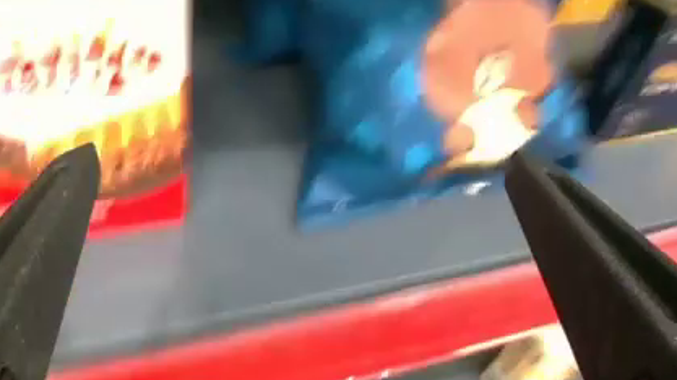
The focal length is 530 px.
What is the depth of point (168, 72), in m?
0.250
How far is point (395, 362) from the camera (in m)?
0.278
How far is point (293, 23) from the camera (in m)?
0.399
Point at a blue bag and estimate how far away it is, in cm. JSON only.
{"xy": [427, 44], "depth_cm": 27.3}
